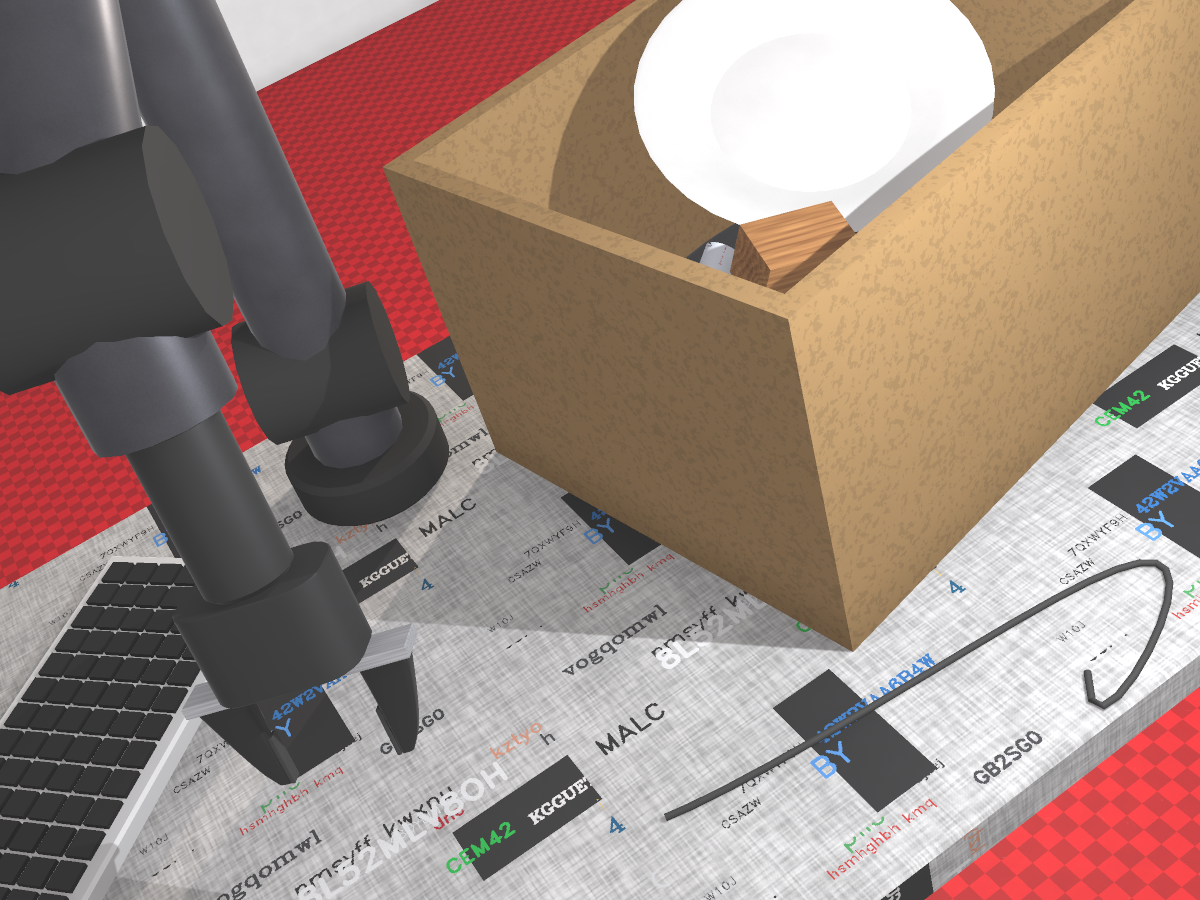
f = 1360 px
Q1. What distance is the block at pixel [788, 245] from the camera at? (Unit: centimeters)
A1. 66.6

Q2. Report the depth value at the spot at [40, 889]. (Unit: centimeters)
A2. 70.8

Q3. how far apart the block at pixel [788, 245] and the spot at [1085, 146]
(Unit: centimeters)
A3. 16.4

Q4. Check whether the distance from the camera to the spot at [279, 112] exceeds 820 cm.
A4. No.

